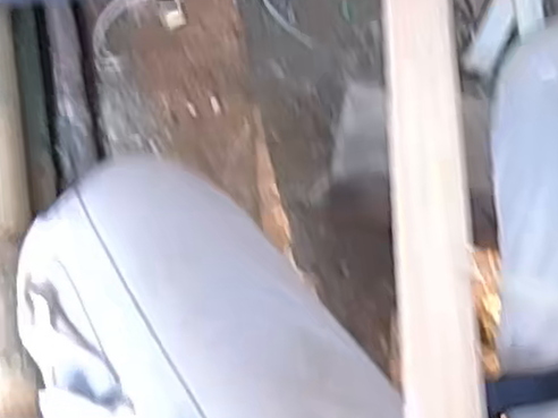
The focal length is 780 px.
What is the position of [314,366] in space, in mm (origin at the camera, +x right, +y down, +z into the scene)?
(20, 89, 447)

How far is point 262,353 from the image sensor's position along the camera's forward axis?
0.442 m

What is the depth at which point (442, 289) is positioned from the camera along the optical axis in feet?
0.969

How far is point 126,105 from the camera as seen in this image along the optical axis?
0.801 metres

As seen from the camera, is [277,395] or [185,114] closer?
[277,395]

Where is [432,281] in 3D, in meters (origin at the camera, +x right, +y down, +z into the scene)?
(0.057, 0.027, 0.296)

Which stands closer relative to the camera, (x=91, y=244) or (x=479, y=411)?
(x=479, y=411)

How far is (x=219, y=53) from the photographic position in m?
0.786

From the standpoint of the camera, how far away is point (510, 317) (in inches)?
19.62

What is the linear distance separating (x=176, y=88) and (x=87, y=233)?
1.167 feet

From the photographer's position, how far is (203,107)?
0.787m

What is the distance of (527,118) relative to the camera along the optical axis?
1.645ft

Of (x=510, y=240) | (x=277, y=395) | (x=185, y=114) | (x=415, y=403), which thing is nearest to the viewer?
(x=415, y=403)

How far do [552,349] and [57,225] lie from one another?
0.301 m

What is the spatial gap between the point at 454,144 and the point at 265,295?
0.615 feet

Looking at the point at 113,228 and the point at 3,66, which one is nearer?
the point at 113,228

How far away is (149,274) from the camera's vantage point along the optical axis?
0.448 metres

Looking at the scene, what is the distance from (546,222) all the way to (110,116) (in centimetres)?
47.6

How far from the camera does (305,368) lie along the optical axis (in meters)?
0.445

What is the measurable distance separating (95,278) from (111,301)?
19mm

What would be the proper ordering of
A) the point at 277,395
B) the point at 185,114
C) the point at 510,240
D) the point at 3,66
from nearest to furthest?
the point at 277,395 < the point at 510,240 < the point at 3,66 < the point at 185,114

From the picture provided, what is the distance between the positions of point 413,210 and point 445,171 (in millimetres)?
21

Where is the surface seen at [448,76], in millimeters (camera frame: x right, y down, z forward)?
(68, -54, 320)
